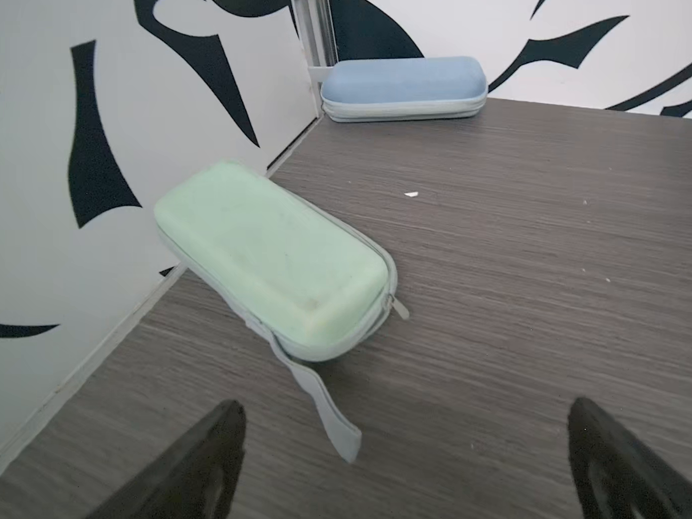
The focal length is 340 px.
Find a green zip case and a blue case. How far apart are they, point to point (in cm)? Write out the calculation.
Green zip case: at (274, 258), depth: about 18.5 cm
Blue case: at (404, 87), depth: about 35.2 cm
Difference in the image plane: about 17.3 cm
Depth difference = 35.2 - 18.5 = 16.7 cm
Total distance = sqrt(difference in the image plane^2 + depth difference^2) = sqrt(17.3^2 + 16.7^2) = 24.0 cm
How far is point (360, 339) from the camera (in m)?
0.18
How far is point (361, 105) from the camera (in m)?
0.36
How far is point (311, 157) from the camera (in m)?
0.34
